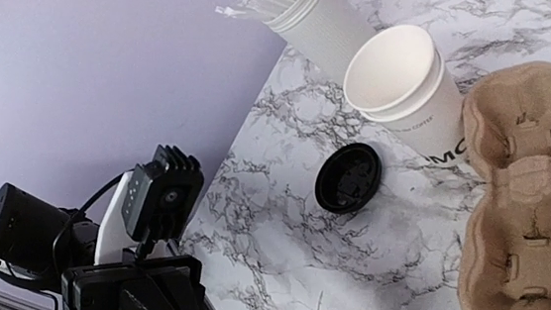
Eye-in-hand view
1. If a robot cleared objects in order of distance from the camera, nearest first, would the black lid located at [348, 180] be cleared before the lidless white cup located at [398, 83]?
no
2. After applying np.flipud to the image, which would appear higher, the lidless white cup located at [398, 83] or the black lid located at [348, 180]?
the black lid
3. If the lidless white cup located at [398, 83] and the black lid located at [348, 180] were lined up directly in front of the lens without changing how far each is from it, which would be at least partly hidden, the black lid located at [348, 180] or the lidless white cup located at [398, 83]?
the black lid
